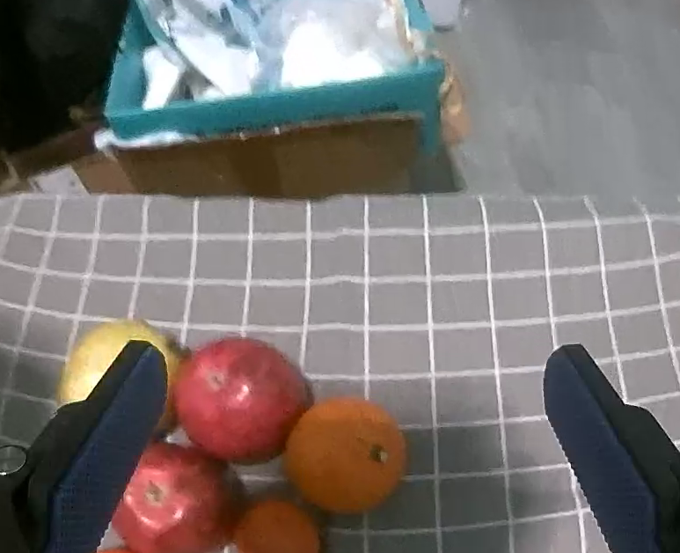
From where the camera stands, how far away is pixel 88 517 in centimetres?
7.5

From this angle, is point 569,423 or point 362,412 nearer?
point 569,423

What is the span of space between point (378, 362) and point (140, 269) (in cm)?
17.8

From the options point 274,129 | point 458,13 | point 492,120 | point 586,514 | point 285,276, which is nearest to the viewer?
point 586,514

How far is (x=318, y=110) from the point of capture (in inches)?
20.25

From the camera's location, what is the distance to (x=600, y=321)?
329mm

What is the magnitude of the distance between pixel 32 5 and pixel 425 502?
2.323 feet

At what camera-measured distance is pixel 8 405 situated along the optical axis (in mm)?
310

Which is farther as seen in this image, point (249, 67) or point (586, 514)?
point (249, 67)

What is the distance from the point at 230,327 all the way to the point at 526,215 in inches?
8.36

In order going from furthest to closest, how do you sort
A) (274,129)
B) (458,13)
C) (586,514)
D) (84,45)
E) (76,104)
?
(458,13) → (76,104) → (84,45) → (274,129) → (586,514)

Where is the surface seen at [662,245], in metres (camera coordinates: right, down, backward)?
(0.226, -0.016, -0.332)

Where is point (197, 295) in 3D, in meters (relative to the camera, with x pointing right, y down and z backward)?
(-0.097, 0.014, -0.361)

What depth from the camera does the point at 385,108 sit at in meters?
0.523

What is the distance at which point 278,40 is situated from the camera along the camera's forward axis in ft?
1.718

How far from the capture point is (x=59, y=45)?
1.980 feet

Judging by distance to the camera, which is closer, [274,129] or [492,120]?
[274,129]

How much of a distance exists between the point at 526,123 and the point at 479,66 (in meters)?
0.198

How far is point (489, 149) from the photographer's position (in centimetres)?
92.5

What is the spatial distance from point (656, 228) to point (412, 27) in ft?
1.053

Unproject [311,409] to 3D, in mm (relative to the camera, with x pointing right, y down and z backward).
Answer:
(-15, 70, -281)

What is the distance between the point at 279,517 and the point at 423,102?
416 millimetres

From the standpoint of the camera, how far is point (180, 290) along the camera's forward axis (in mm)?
363
